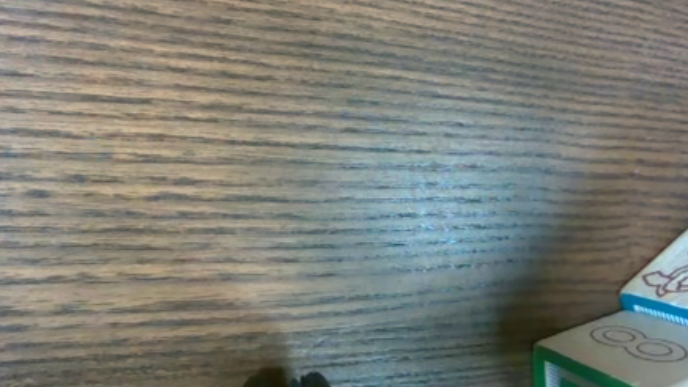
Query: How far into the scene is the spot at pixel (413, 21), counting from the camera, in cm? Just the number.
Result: 10.5
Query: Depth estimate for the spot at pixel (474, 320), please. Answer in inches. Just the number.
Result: 4.6
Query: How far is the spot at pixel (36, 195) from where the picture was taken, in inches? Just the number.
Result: 3.0
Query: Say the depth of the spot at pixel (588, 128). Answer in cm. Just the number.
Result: 12.7
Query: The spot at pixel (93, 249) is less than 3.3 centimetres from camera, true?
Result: no
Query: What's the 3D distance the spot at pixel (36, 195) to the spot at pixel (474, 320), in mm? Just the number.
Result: 92
